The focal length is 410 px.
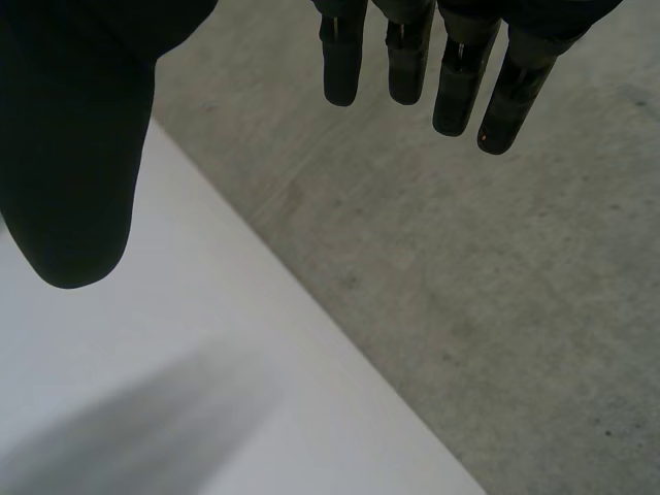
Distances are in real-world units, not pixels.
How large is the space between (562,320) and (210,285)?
52.4 cm

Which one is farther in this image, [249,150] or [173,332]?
[249,150]

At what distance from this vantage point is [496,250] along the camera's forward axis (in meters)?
0.634

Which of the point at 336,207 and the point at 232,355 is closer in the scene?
the point at 232,355

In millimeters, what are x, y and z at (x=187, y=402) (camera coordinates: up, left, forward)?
(-164, 144, 419)

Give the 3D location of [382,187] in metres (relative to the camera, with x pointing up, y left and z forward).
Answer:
(0.095, -0.093, 0.682)

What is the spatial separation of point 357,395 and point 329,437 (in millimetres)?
107

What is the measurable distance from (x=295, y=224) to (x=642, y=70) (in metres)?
0.564

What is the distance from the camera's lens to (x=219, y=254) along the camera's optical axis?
0.623 meters

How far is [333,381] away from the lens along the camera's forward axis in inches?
23.88

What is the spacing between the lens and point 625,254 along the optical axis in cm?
58.0

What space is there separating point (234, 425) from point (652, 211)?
0.623 meters

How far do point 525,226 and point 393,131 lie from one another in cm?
25.5

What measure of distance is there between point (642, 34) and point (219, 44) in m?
0.671

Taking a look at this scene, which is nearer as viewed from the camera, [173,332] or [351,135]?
[173,332]

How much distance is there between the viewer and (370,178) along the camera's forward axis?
687 mm

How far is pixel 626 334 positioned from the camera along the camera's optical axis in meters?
0.588

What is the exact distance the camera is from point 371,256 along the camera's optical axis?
696 mm

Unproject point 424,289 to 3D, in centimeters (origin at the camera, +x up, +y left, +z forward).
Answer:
(-7.5, -16.2, 67.3)

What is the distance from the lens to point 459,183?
0.644 m

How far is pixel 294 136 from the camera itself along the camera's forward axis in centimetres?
72.3
